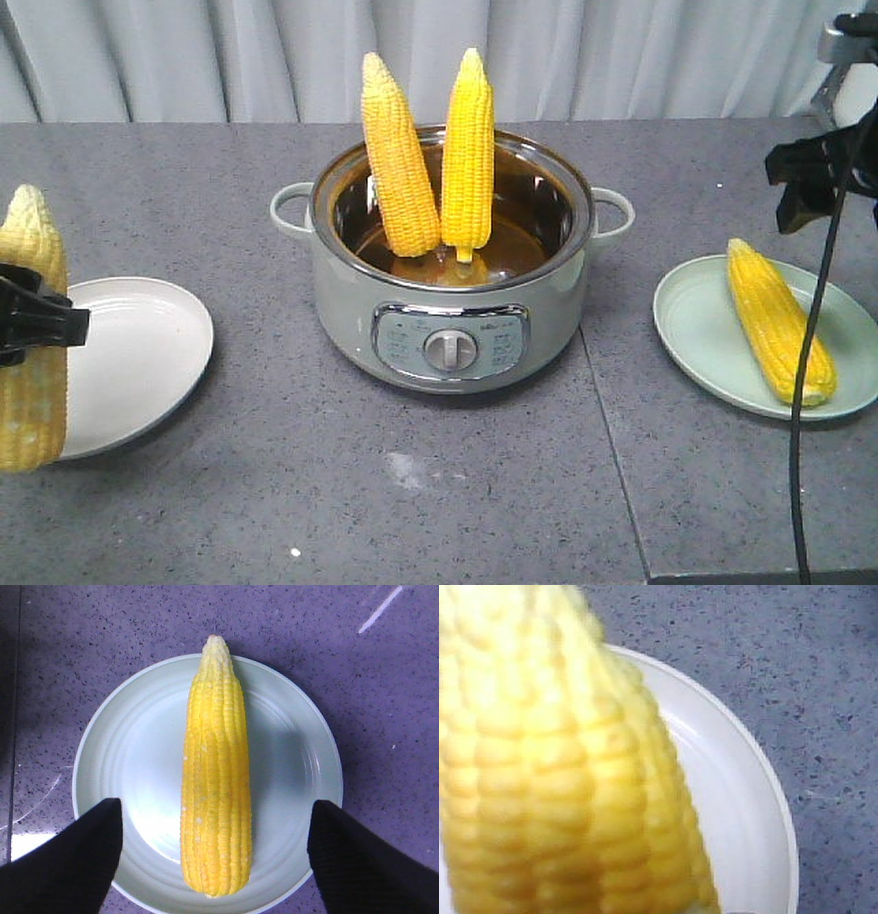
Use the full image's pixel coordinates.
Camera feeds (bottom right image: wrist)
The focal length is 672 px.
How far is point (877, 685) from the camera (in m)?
0.301
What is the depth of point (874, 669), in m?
0.304
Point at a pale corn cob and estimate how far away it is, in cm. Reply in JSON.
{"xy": [551, 809], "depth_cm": 9.1}
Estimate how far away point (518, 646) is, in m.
0.092
